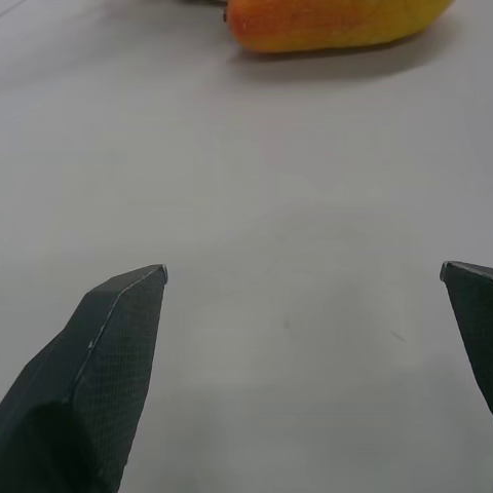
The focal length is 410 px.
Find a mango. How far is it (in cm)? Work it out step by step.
Pixel: (336, 24)
Opposite edges: (229, 27), (427, 27)
Span in the image = 427 − 229 = 198 px
Real span ≈ 9.8 cm
Depth = focal length × real span ÷ span in the image = 410 × 9.8 ÷ 198 = 20.3 cm
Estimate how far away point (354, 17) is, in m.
0.186
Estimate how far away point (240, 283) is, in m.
0.148
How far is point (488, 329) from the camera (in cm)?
8.0
